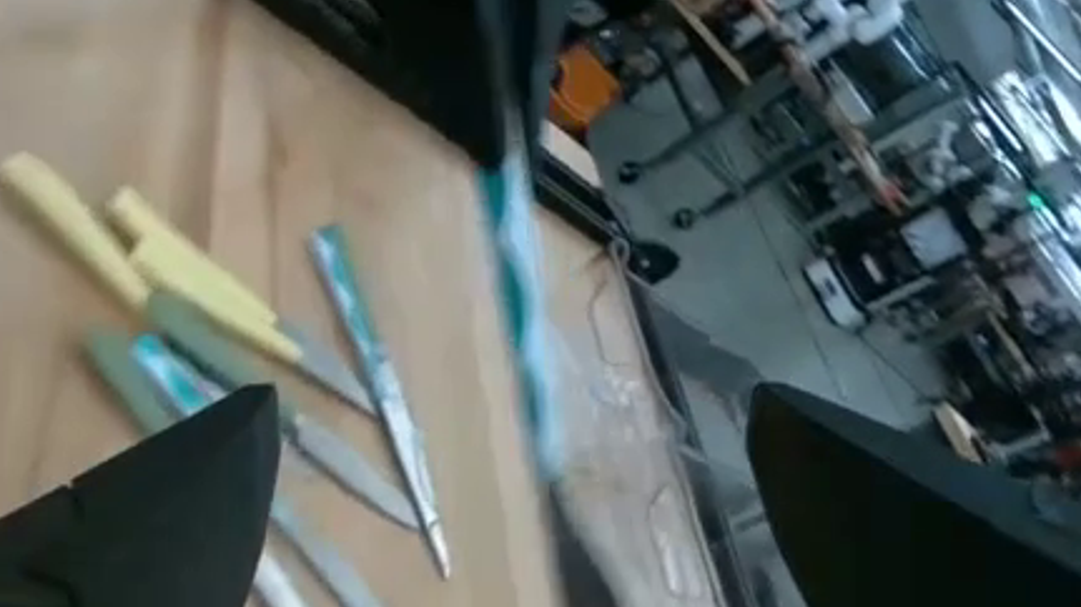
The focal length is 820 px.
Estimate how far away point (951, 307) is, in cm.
463.2
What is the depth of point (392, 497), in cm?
47.1
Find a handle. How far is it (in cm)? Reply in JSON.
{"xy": [31, 179], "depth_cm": 38.2}
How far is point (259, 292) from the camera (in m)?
0.476
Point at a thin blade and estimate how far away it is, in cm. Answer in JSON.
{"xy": [337, 573], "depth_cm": 41.3}
